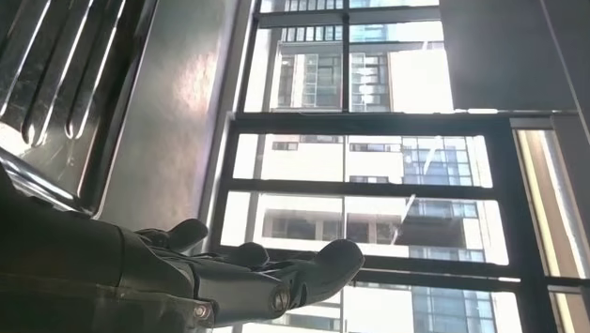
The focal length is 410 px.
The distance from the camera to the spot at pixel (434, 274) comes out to 2.77 m.
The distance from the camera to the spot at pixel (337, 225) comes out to 2.98 m.
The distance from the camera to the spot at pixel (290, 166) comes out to 3.19 m.
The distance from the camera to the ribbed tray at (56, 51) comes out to 0.31 m.
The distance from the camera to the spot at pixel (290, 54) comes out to 3.76 m.
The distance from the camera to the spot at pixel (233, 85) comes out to 3.32 m.
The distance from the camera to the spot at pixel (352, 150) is 3.19 m.
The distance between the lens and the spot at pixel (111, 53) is 0.39 m.
